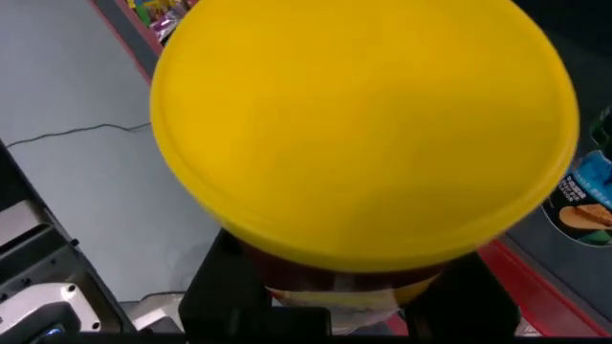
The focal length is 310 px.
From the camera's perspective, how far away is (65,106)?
1495 mm

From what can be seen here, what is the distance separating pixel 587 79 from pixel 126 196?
1.407 metres

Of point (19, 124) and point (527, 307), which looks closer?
point (527, 307)

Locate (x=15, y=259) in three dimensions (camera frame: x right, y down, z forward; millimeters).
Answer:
(-354, 109, 389)

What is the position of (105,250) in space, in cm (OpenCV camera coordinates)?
(-74.5, 30.1, 118.6)

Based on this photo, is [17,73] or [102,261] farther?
[17,73]

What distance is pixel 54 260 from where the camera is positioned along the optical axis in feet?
1.324

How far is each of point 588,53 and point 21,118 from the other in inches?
78.80

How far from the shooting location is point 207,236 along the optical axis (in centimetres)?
117.8

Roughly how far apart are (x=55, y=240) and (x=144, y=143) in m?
1.063

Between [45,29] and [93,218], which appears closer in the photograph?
[93,218]

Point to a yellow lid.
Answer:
(363, 124)

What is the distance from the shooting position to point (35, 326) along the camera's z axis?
1.175 feet

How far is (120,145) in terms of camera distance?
4.579ft

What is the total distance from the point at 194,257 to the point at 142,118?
713mm

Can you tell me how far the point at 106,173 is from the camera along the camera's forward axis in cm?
133.6

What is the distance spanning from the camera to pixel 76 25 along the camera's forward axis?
173.7 cm

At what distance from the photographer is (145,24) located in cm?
106.3
